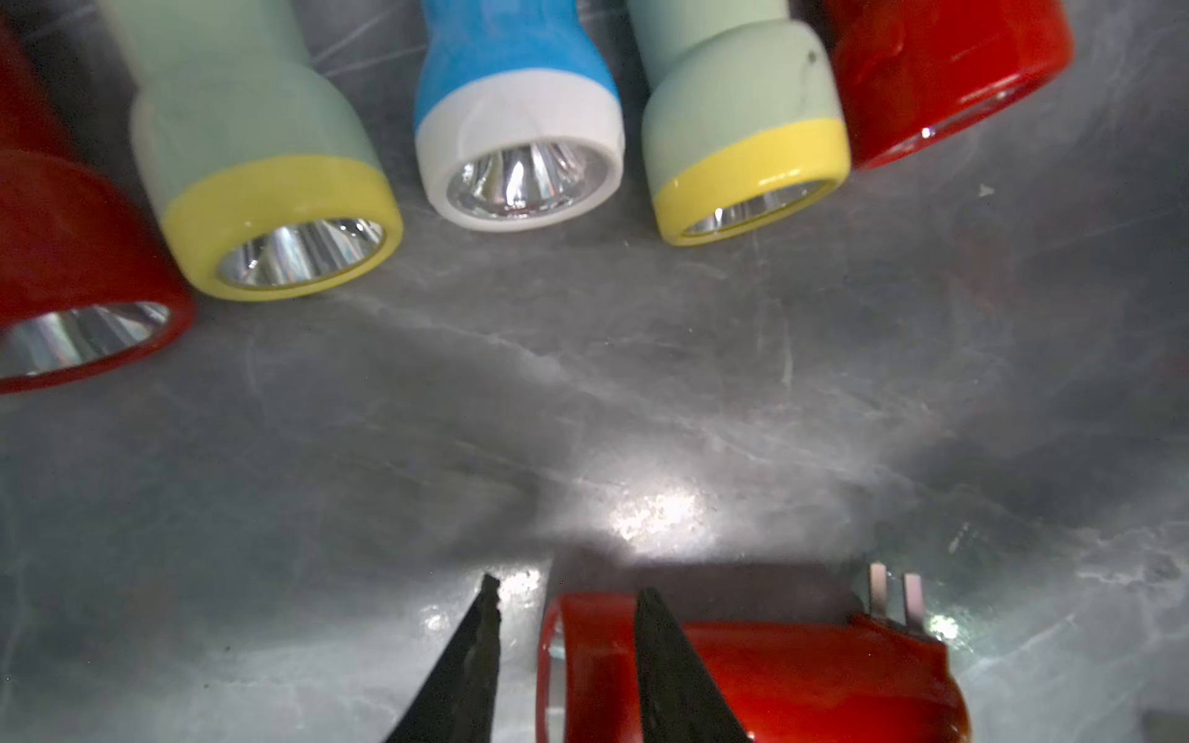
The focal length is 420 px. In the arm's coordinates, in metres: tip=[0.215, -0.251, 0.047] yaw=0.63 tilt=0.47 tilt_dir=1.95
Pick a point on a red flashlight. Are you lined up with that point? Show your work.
Red flashlight: at (935, 63)
Going straight down, the gripper lands at: (561, 543)
Gap right in the picture ≈ 0.088 m
Gap up in the picture ≈ 0.121 m
Picture right, in the arm's axes = (cos(yaw), sin(yaw)) = (cos(0.63), sin(0.63)) = (0.808, 0.589)
Picture up, in the arm's axes = (-sin(yaw), cos(yaw)) = (-0.589, 0.808)
Move = gap right · picture right + gap up · picture up = 0.088 · (0.808, 0.589) + 0.121 · (-0.589, 0.808) = (0.000, 0.150) m
Target = tip + move = (0.215, -0.251) + (0.000, 0.150) = (0.215, -0.101) m
Length of the move = √(0.000² + 0.150²) = 0.150 m
Lined up (within 0.02 m)? 0.150 ≥ 0.02, so no
